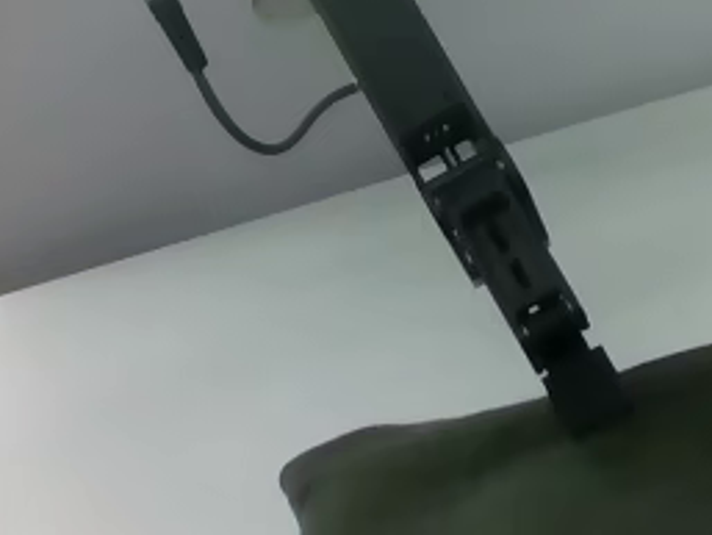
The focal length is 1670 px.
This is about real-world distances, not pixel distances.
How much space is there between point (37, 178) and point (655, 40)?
12.18 inches

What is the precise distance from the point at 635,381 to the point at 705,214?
6.12 inches

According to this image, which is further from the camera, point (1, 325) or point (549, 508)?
point (1, 325)

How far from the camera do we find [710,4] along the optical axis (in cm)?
83.0

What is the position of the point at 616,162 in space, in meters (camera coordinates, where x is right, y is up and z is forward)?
(0.115, 0.046, 0.735)

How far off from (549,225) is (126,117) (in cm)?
23.5

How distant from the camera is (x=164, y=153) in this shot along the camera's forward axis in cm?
82.1

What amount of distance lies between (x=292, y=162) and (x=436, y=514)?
379 millimetres

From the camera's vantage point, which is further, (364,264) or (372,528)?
(364,264)

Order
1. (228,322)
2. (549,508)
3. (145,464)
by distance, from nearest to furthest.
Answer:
1. (549,508)
2. (145,464)
3. (228,322)

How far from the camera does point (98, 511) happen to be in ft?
1.804

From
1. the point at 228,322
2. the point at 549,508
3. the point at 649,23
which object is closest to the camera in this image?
the point at 549,508

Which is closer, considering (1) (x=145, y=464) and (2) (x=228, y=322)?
(1) (x=145, y=464)

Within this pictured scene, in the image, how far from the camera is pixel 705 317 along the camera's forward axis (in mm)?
562

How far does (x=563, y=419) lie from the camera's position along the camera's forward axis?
483 millimetres

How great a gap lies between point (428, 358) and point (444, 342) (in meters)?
0.012

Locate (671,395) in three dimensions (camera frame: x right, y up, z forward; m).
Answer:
(0.093, -0.038, 0.494)

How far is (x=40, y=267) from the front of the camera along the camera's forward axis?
0.829m

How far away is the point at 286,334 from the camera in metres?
0.647

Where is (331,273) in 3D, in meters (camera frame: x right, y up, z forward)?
(-0.010, -0.002, 0.697)

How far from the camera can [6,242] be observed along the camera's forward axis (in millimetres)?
826

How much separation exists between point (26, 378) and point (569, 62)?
316mm

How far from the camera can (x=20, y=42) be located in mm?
796
